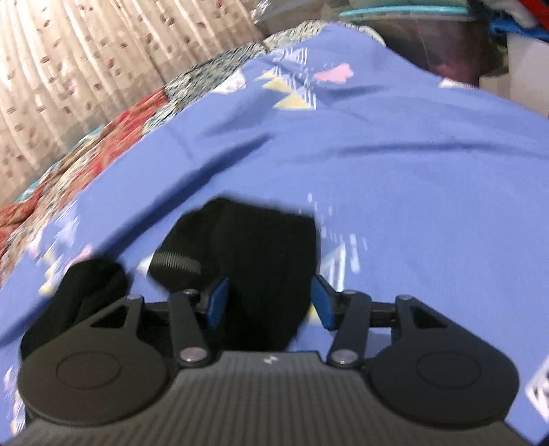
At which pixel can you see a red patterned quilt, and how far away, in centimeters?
(85,164), 50.4 centimeters

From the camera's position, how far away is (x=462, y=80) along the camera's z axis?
336mm

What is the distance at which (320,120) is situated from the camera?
0.378 m

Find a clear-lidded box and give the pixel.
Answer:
[446, 41]

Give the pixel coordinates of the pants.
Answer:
[264, 254]

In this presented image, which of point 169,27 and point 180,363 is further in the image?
point 169,27

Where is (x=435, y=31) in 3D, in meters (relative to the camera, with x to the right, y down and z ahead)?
(0.307, -0.349, 0.303)

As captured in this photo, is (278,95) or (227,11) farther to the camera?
(227,11)

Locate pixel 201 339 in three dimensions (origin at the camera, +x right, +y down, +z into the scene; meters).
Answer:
(-0.019, 0.033, 0.062)

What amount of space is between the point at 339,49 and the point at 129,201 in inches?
19.34

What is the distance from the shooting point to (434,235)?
17.2 centimetres

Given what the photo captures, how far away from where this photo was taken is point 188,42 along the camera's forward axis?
0.859 meters

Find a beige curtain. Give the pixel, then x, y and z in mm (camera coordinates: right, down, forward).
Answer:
(85, 51), at (-763, -687, 666)

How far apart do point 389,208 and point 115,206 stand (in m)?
0.415

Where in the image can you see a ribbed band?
(176, 264)

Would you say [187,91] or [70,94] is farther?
[70,94]

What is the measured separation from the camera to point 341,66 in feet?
1.338

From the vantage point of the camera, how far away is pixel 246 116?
16.40 inches

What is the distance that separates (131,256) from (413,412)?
39.5 cm

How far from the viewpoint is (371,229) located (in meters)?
0.205

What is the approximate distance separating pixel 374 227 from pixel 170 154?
351mm

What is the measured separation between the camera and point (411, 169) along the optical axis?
8.94 inches
